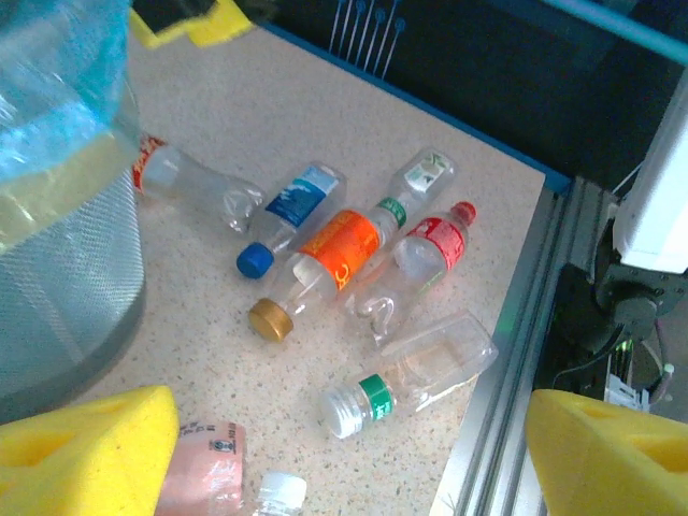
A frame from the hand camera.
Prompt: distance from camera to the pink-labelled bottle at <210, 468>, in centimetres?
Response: about 26.6 cm

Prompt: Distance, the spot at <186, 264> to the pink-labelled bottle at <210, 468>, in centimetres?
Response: about 21.4 cm

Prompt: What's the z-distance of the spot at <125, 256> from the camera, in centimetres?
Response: about 28.3 cm

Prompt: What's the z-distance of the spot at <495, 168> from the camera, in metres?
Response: about 0.642 m

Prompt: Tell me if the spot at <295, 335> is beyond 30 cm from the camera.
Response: yes

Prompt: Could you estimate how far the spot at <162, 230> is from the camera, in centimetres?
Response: about 44.0 cm

